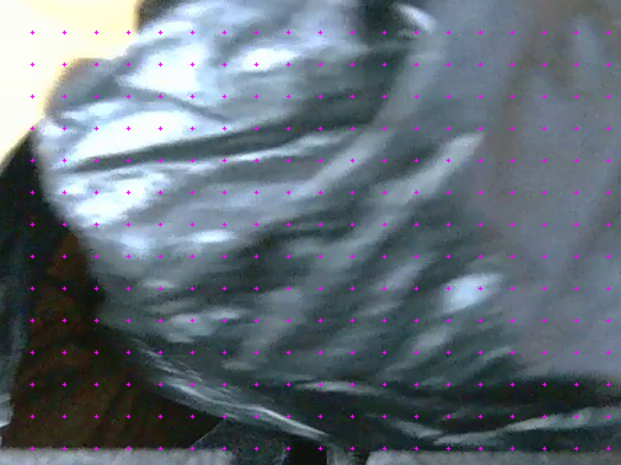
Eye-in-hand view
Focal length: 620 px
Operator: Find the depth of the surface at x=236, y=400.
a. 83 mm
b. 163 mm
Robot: a. 83 mm
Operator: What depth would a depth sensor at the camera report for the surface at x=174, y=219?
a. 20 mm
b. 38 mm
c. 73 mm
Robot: c. 73 mm
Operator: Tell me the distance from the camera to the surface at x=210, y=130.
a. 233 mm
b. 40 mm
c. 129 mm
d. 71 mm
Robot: d. 71 mm
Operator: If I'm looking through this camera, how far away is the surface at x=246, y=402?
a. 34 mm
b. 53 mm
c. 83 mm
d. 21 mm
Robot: c. 83 mm
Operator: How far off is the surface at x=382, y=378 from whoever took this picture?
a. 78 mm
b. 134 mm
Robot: a. 78 mm
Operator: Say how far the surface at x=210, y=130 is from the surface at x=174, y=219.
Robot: 11 mm
